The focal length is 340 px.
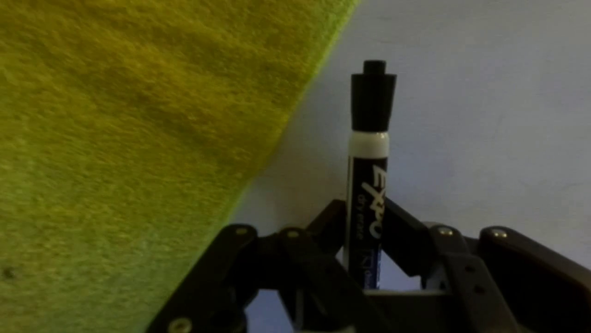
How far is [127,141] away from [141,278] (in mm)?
68

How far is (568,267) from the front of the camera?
4.10 inches

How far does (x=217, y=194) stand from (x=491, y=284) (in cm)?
12.1

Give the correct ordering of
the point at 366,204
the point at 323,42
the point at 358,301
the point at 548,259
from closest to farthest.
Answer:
the point at 358,301 → the point at 548,259 → the point at 366,204 → the point at 323,42

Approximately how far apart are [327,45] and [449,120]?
0.245ft

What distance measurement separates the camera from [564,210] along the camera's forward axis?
7.60 inches

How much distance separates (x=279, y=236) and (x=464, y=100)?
12.4 centimetres

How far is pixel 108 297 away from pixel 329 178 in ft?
0.413

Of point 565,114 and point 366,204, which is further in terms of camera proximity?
point 565,114

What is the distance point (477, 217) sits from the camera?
0.188 metres

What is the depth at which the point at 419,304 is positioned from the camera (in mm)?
92

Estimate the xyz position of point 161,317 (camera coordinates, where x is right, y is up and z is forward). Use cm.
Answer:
(-3.4, -3.7, 8.5)

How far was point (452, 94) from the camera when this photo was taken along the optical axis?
17.5 cm

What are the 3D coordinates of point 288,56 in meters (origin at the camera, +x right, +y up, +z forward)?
(-0.004, 0.053, 0.162)

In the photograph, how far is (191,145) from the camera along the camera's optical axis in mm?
163

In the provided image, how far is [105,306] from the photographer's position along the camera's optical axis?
17.0 cm

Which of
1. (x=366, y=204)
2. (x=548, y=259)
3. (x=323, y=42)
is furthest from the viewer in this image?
(x=323, y=42)

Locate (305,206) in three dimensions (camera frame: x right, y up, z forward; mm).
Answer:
(5, -20, 175)

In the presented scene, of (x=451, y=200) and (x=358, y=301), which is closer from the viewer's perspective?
(x=358, y=301)

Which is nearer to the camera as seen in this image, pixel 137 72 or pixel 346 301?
pixel 346 301

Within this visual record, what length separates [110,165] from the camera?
15.9cm

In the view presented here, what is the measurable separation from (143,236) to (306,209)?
0.268ft

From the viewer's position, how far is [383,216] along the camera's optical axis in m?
0.156
